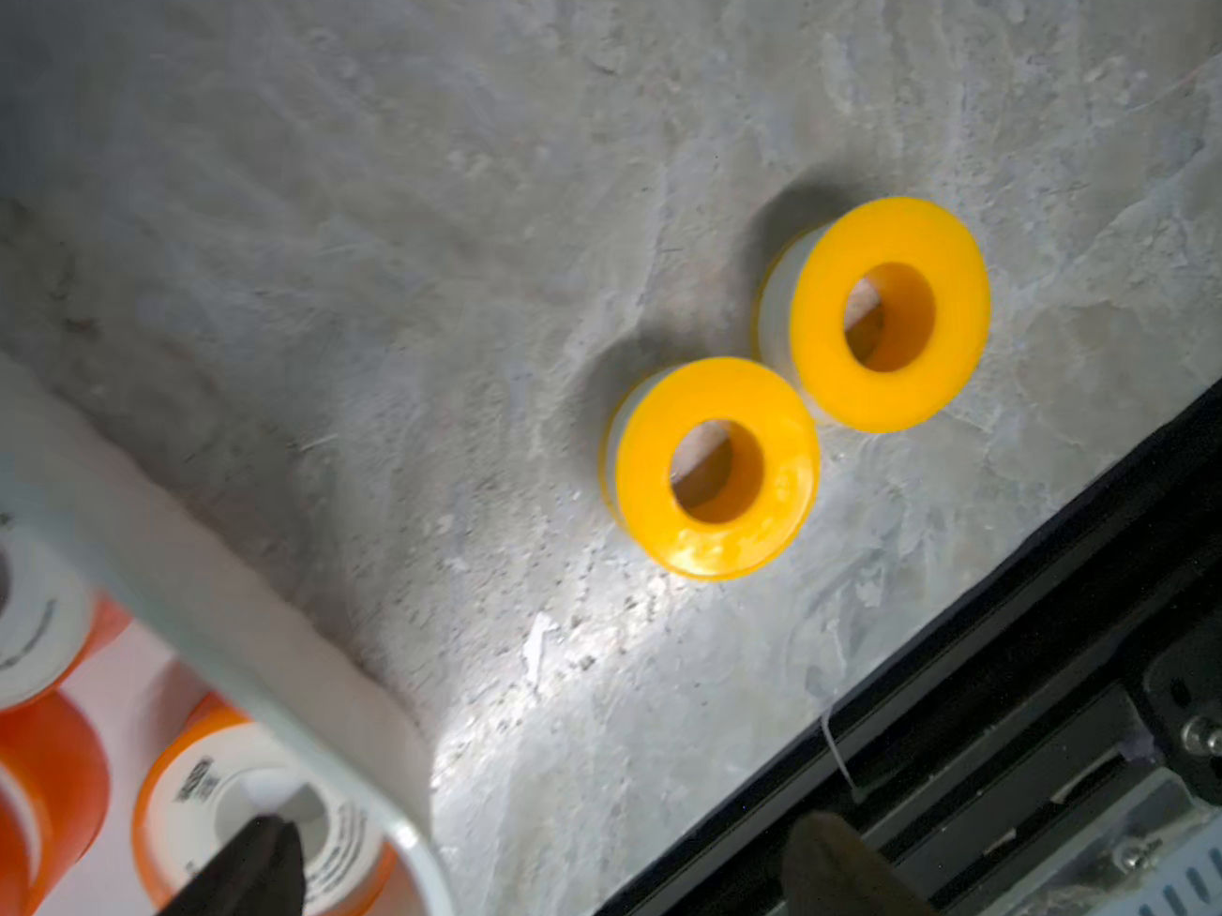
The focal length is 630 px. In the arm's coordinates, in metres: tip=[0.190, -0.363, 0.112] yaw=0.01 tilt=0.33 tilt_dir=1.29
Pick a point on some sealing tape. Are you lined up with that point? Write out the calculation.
Sealing tape: at (227, 776)
Spot straight below the gripper: (513, 602)
Gap right in the picture ≈ -0.080 m
Gap up in the picture ≈ -0.037 m
Picture right, in the arm's axes = (cos(yaw), sin(yaw)) = (cos(0.01), sin(0.01)) = (1.000, 0.010)
Picture up, in the arm's axes = (-sin(yaw), cos(yaw)) = (-0.010, 1.000)
Move = gap right × picture right + gap up × picture up = -0.080 × (1.000, 0.010) + (-0.037) × (-0.010, 1.000) = (-0.080, -0.038) m
Target = tip + move = (0.190, -0.363) + (-0.080, -0.038) = (0.110, -0.401) m
Distance to move = √((-0.080)² + (-0.038)²) = 0.089 m
Lined up (within 0.02 m)? 0.089 ≥ 0.02, so no
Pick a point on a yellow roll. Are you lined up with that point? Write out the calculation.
Yellow roll: at (902, 246)
Spot straight below the gripper: (513, 602)
Gap right in the picture ≈ 0.102 m
Gap up in the picture ≈ 0.096 m
Picture right, in the arm's axes = (cos(yaw), sin(yaw)) = (cos(0.01), sin(0.01)) = (1.000, 0.010)
Picture up, in the arm's axes = (-sin(yaw), cos(yaw)) = (-0.010, 1.000)
Move = gap right × picture right + gap up × picture up = 0.102 × (1.000, 0.010) + 0.096 × (-0.010, 1.000) = (0.101, 0.097) m
Target = tip + move = (0.190, -0.363) + (0.101, 0.097) = (0.291, -0.266) m
Distance to move = √(0.101² + 0.097²) = 0.140 m
Lined up (within 0.02 m)? 0.140 ≥ 0.02, so no
